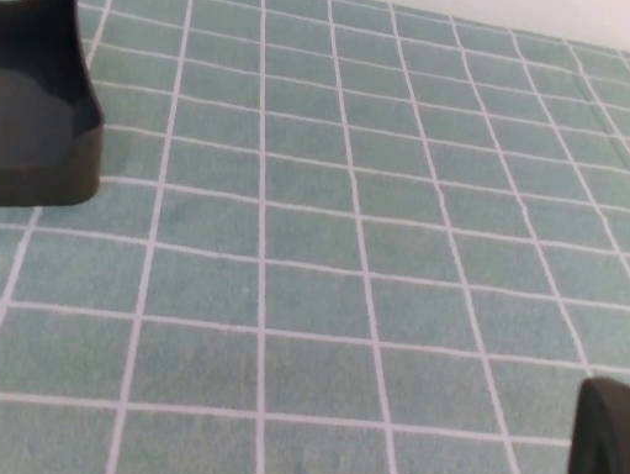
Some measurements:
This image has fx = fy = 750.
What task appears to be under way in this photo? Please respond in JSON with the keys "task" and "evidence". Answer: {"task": "unclear", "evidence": "No object is visibly being handled; the view shows mainly a surface with a grid pattern and dark parts at the edges."}
Depth estimate for the spot at (x=15, y=104), please. Use m. A rough figure will do. Return JSON. Answer: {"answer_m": 0.37}
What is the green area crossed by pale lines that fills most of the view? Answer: It is a flat surface with a grid pattern, resembling a checked cloth or mat.
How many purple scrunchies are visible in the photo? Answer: None are visible.
please estimate depth for the spot at pixel (x=306, y=459)
Use m. A rough figure will do. Return JSON. Answer: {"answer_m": 0.27}
